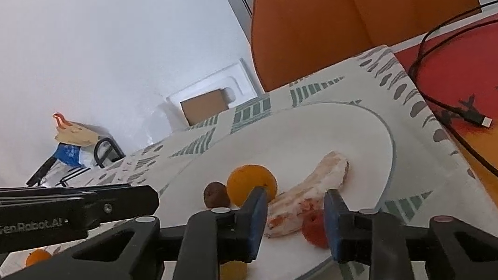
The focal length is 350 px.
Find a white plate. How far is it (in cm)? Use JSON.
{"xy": [290, 142], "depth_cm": 31.8}
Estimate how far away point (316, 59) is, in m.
0.702
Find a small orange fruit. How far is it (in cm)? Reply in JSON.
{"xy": [235, 192], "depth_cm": 26.0}
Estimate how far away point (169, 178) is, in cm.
40.3
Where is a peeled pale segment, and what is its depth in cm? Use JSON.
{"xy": [287, 209], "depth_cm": 22.9}
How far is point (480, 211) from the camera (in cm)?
16.8
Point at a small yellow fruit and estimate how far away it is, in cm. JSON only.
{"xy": [233, 272], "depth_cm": 20.4}
